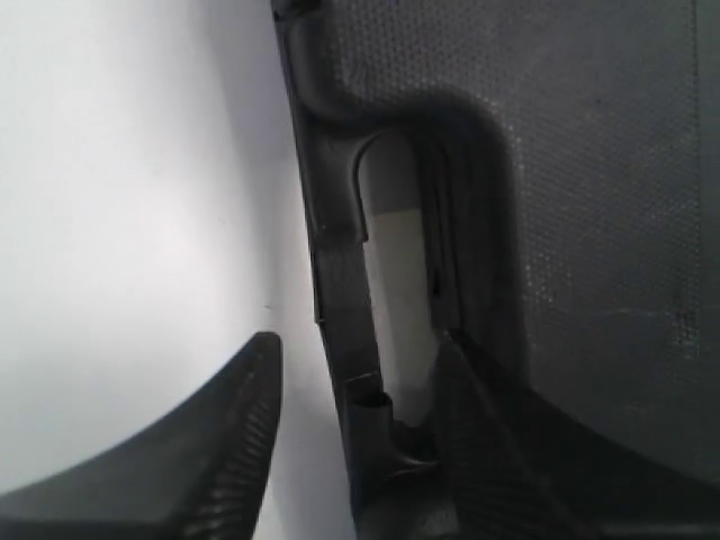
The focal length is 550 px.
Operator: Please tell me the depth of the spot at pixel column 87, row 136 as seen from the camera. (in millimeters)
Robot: 175
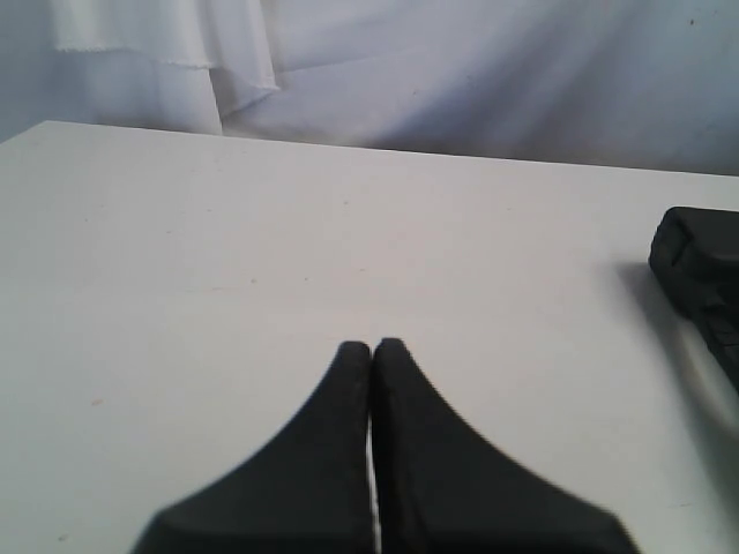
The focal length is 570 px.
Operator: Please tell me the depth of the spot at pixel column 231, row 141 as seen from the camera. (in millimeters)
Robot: 726
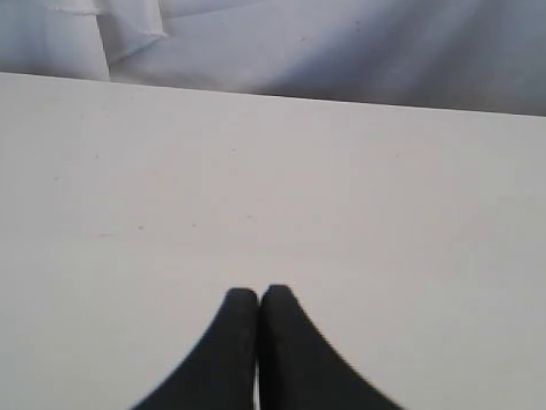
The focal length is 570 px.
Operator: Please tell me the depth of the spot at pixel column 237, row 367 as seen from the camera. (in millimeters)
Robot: 83
